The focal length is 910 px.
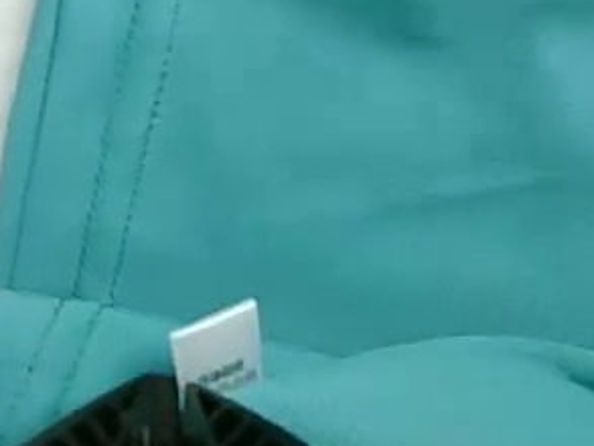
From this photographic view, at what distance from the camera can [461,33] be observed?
0.151 m

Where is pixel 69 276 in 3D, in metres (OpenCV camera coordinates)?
(-0.042, 0.010, 0.167)

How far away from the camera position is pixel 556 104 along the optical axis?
155 millimetres

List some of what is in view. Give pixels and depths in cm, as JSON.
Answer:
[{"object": "white label", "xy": [217, 349], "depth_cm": 15.4}]

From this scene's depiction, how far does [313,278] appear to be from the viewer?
0.163 meters

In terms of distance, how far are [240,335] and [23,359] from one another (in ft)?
0.131

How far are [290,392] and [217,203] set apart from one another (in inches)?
1.40

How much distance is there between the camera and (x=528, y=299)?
16.6cm

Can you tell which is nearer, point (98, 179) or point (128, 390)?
point (128, 390)

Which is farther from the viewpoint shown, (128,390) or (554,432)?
(554,432)

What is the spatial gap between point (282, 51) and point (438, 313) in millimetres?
54

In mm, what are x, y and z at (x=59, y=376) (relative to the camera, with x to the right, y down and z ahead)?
(-42, 27, 158)

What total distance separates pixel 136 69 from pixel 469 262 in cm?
6.7

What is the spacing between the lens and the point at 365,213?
0.160 metres

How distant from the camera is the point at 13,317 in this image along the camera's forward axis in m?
0.164

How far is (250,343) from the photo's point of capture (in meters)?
0.157

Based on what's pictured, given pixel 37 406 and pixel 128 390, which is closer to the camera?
pixel 128 390

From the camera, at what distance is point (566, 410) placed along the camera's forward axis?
0.531ft
